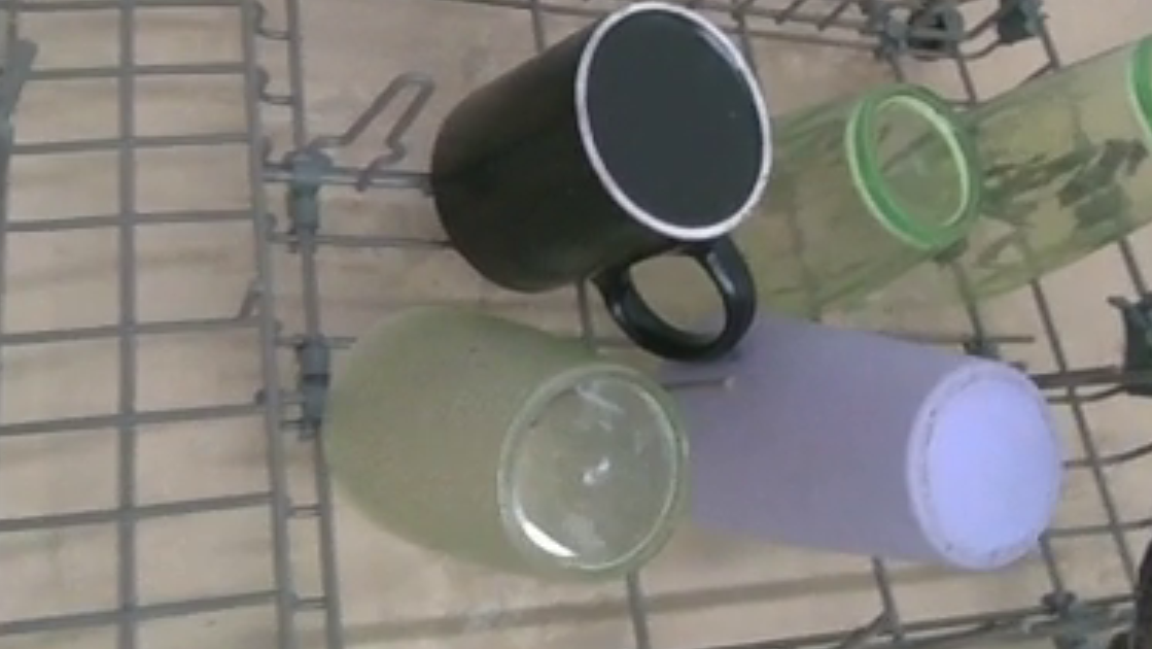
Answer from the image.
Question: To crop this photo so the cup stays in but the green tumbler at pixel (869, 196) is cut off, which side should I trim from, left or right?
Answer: right

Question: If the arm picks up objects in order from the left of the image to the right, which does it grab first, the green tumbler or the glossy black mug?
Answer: the glossy black mug

